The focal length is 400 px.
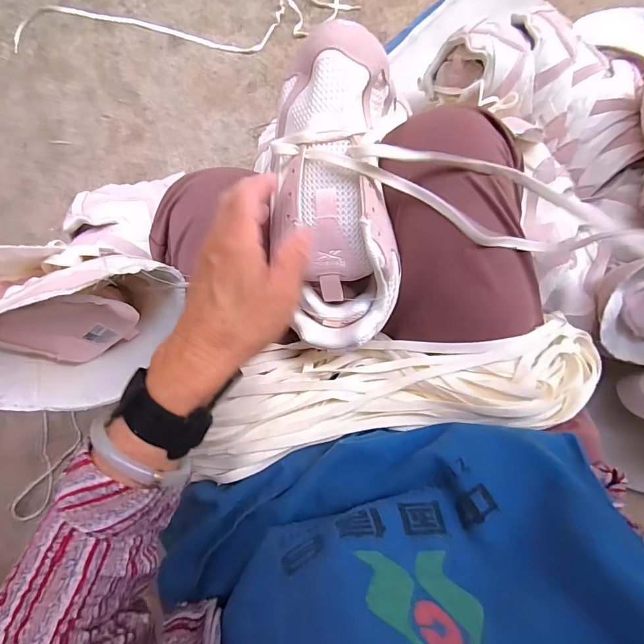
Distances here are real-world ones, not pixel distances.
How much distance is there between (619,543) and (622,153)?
23.79 inches

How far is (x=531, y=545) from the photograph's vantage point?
0.253 m

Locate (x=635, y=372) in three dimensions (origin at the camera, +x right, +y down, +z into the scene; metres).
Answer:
(0.502, 0.079, 0.708)

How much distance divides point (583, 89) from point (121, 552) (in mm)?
808

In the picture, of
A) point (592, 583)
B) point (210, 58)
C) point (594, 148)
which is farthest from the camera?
point (210, 58)

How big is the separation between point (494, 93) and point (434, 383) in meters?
0.507

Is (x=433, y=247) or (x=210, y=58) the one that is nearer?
(x=433, y=247)

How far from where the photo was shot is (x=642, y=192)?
2.025 feet

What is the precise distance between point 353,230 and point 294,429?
6.74 inches

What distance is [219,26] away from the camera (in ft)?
2.471

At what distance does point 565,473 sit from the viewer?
274mm

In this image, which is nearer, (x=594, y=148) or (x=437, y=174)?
(x=437, y=174)

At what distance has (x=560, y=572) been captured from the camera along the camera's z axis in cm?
23.8

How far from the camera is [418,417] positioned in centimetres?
34.3

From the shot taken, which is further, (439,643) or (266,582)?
(266,582)

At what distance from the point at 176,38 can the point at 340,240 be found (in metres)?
0.730

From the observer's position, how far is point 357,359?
0.386 m

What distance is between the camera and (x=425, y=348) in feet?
1.164

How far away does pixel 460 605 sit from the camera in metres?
0.232

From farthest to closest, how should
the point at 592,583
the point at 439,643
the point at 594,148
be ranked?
the point at 594,148 → the point at 592,583 → the point at 439,643

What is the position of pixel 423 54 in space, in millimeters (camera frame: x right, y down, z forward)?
(187, -506, 758)

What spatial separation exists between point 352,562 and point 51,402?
296mm

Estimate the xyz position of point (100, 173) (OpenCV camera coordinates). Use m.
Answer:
(-0.427, -0.286, 0.722)
